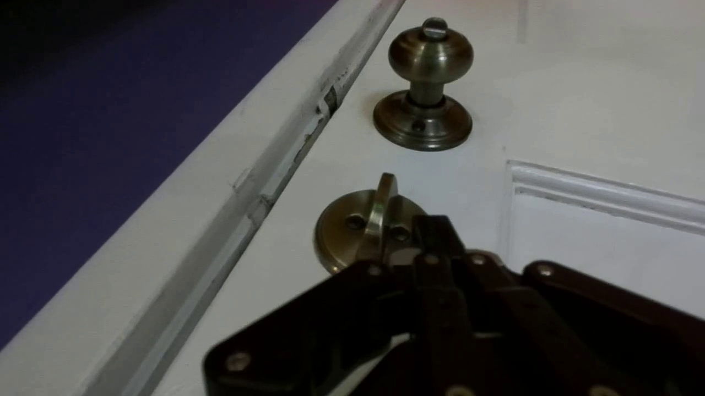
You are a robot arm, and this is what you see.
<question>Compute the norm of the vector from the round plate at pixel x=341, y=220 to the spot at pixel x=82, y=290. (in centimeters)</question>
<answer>Around 11.5 centimeters.</answer>
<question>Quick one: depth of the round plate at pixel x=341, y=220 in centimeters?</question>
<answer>Around 20.8 centimeters.</answer>
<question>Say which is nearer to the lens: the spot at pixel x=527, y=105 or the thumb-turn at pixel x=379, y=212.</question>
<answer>The thumb-turn at pixel x=379, y=212.</answer>
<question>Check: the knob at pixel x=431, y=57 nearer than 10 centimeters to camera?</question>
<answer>Nope.</answer>
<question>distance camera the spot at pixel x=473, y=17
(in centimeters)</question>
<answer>Around 42.0 centimeters.</answer>
